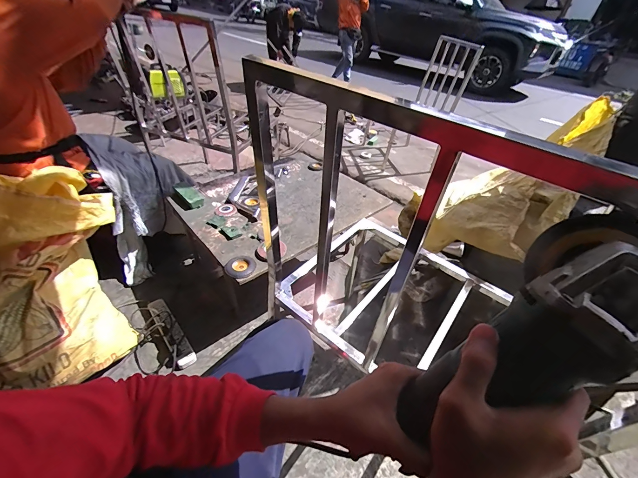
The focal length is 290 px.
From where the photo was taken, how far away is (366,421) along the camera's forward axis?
0.253 metres

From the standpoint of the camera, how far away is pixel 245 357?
531 mm

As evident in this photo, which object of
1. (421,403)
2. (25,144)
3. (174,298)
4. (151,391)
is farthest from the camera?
(174,298)

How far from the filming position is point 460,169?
8.582ft

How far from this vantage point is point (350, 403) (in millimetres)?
272

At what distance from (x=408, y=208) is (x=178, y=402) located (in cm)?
143.9

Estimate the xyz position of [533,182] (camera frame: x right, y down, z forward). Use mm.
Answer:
(630, -169, 861)

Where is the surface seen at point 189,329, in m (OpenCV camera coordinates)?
(-0.517, 0.362, 1.166)

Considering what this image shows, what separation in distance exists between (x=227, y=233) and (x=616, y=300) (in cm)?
100.7

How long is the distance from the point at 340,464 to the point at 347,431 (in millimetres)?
810

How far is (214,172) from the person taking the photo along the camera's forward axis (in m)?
2.243

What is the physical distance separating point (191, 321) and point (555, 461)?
1227 millimetres

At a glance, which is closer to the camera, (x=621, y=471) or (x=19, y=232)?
(x=19, y=232)

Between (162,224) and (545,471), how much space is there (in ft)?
5.008

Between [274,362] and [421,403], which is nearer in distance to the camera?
[421,403]

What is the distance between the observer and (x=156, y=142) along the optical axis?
237.4 centimetres

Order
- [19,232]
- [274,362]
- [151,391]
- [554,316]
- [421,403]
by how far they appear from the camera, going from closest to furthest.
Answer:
[554,316] → [421,403] → [151,391] → [274,362] → [19,232]

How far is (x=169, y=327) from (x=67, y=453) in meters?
0.979

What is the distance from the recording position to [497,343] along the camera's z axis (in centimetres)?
21.2

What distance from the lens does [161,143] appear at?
2406mm

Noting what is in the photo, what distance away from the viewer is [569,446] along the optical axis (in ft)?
0.593

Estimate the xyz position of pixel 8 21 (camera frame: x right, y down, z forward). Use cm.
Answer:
(-78.3, -54.8, 73.4)

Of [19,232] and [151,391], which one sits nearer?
[151,391]
